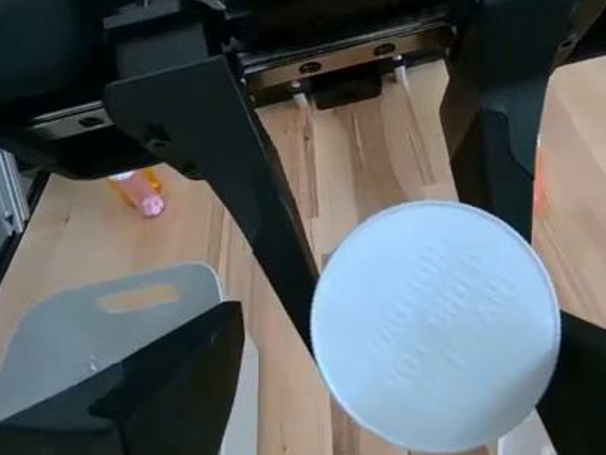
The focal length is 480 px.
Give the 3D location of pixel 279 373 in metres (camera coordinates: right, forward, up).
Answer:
(-0.015, 0.323, -0.098)

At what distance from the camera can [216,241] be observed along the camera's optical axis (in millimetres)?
421

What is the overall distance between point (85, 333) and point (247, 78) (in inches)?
10.67

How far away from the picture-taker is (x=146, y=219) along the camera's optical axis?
18.45 inches

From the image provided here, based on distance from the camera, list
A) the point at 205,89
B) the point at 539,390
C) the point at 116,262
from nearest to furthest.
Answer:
the point at 539,390 → the point at 205,89 → the point at 116,262

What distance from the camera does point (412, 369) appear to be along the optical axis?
8.3 centimetres

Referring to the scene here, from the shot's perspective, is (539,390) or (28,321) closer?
(539,390)

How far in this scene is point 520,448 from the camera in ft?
0.817

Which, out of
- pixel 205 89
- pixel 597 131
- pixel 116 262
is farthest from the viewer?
pixel 116 262

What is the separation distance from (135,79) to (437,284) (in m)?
0.075

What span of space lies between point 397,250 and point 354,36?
0.059m

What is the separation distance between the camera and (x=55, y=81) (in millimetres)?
106

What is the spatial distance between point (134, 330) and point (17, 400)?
0.245ft

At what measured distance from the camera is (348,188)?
41.4 centimetres

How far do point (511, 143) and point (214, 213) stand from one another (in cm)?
35.7

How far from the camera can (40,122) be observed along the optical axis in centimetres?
12.3

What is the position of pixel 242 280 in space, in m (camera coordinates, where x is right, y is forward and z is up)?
(-0.046, 0.385, -0.042)

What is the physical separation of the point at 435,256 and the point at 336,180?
344 millimetres

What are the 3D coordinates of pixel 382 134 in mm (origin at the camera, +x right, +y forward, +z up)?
(75, 445, 86)

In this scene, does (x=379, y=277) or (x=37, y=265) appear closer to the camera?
(x=379, y=277)

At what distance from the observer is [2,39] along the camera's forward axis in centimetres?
10.6

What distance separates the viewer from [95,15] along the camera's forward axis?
109 millimetres

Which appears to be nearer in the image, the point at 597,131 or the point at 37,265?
the point at 597,131
